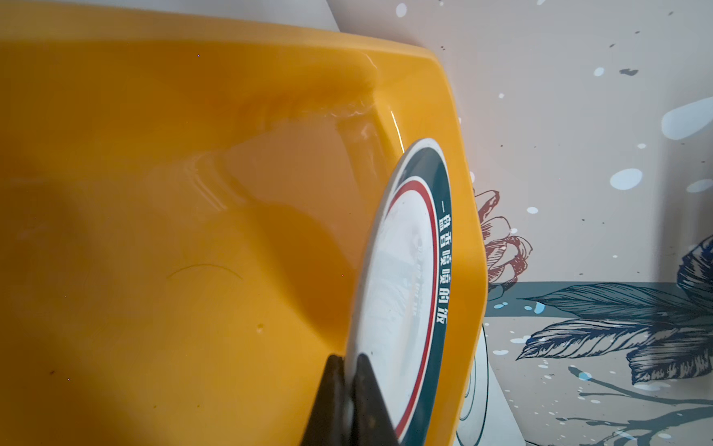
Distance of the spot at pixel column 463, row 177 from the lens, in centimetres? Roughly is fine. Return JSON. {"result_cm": 29}
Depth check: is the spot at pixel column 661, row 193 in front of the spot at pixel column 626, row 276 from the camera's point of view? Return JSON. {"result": true}
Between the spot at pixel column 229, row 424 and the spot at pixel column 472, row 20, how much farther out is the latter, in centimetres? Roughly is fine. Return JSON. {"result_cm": 8}
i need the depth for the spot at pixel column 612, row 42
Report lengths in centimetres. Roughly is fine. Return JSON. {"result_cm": 21}
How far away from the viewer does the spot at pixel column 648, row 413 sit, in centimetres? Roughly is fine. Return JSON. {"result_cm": 51}
